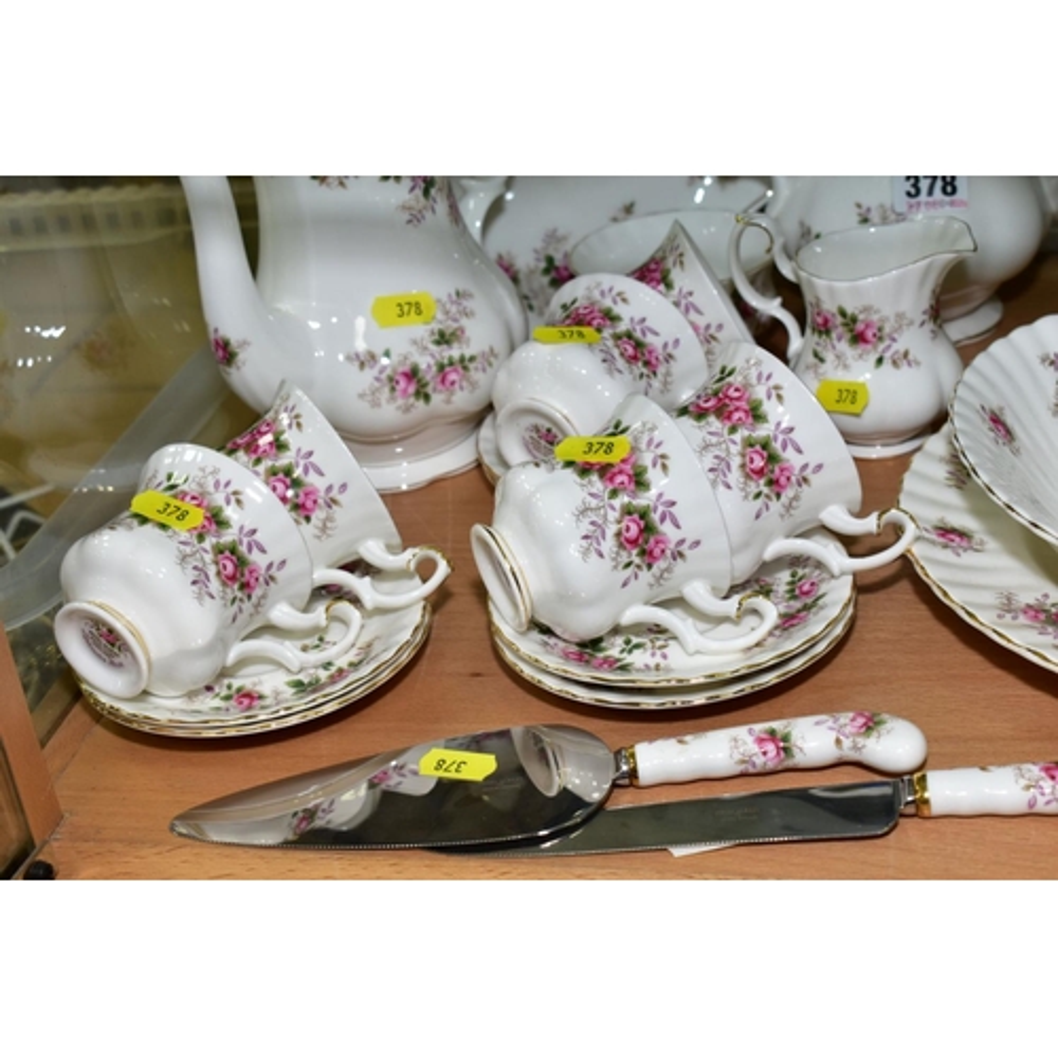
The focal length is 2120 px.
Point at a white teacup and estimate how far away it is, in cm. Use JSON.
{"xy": [193, 585], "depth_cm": 74.1}
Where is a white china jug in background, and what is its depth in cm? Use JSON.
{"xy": [358, 312], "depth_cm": 85.8}
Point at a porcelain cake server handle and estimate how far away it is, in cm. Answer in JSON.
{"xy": [781, 748], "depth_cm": 72.1}
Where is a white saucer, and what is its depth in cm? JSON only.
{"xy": [671, 661], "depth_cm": 75.7}
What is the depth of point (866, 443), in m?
0.914
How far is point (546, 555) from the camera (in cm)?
74.4
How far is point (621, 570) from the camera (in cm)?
74.8
